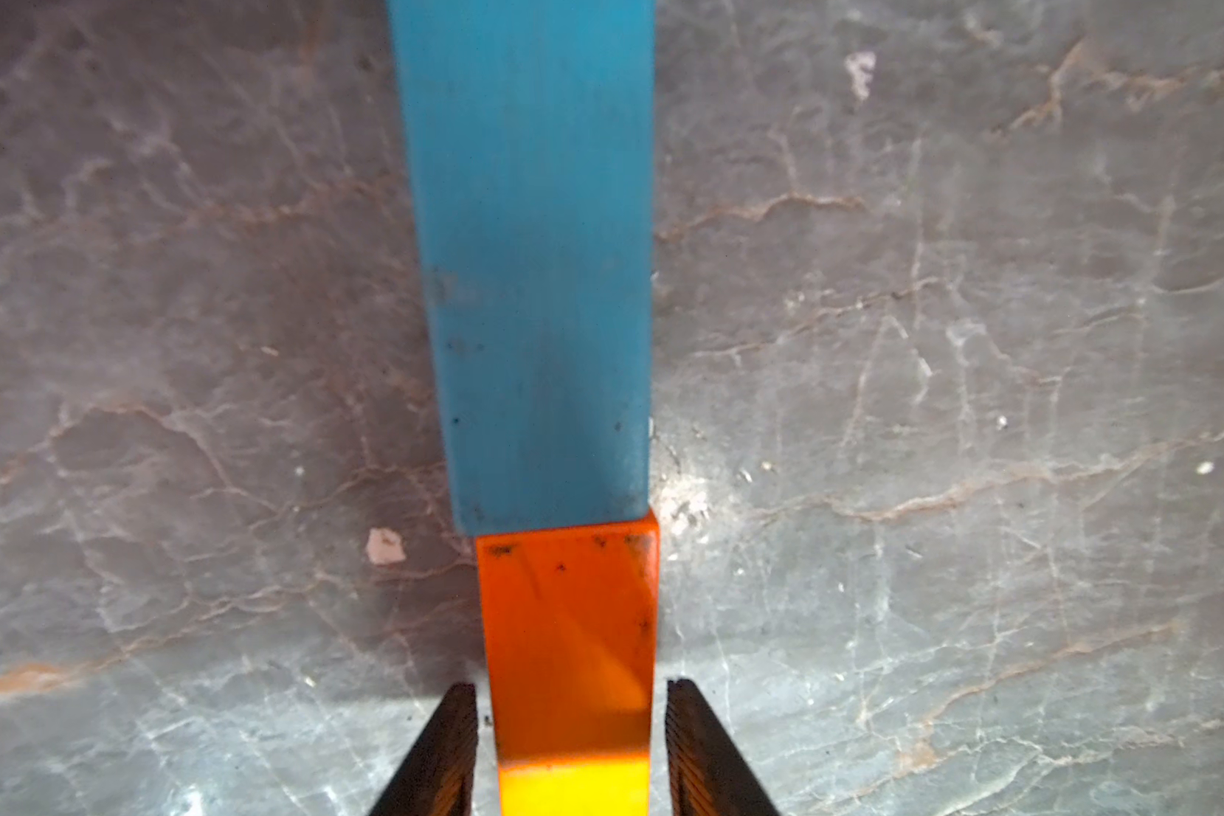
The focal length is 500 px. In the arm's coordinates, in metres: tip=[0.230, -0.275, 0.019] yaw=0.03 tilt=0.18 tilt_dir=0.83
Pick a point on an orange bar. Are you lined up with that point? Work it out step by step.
Orange bar: pixel (571, 661)
Going straight down, the gripper lands at: (572, 705)
Offset right in the image ≈ -0.001 m
Offset up in the image ≈ 0.018 m
Image right, in the arm's axes = (cos(yaw), sin(yaw)) = (cos(0.03), sin(0.03)) = (1.000, 0.030)
Image up, in the arm's axes = (-sin(yaw), cos(yaw)) = (-0.030, 1.000)
Move = offset right × image right + offset up × image up = -0.001 × (1.000, 0.030) + 0.018 × (-0.030, 1.000) = (-0.002, 0.018) m
Goal = tip + move = (0.230, -0.275) + (-0.002, 0.018) = (0.228, -0.257) m
Distance to move = √((-0.002)² + 0.018²) = 0.018 m
Lined up (within 0.02 m)? 0.018 < 0.02, so yes
